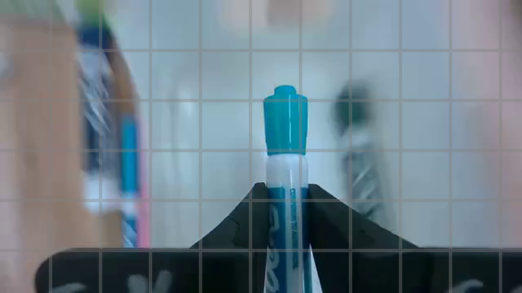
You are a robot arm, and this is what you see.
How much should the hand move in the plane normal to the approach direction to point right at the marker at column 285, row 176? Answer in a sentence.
Lining the jaws up with the marker at column 285, row 176 requires a translation of 0.002 meters to the left and 0.015 meters up.
